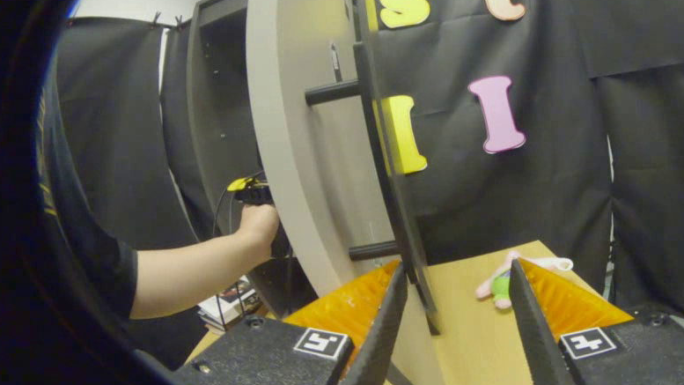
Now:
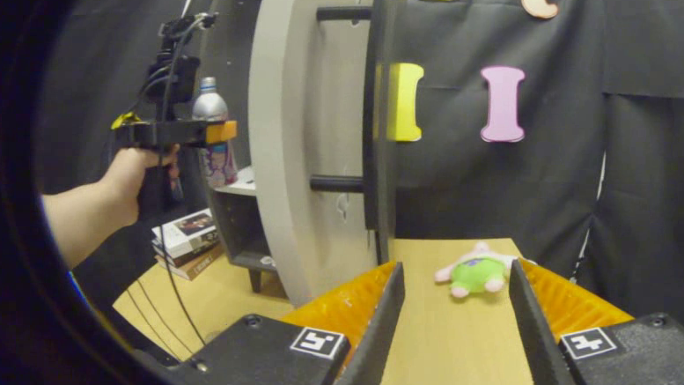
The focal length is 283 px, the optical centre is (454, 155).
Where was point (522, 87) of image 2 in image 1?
[511, 93]
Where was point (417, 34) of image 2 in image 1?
[397, 64]
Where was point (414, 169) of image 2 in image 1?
[429, 196]
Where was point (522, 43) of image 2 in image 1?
[499, 49]
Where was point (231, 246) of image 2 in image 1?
[275, 304]
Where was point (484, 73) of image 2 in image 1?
[471, 88]
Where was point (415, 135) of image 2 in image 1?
[422, 163]
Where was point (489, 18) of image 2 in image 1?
[462, 33]
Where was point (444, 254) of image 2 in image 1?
[480, 270]
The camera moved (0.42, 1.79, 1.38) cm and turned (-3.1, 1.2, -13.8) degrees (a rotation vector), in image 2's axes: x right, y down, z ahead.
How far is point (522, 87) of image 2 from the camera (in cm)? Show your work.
In image 1: (511, 93)
Lens distortion: too large to triangulate
Depth by eye ≈ 94.8 cm
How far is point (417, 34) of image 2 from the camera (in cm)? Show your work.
In image 1: (397, 64)
Lens distortion: too large to triangulate
Depth by eye ≈ 90.7 cm
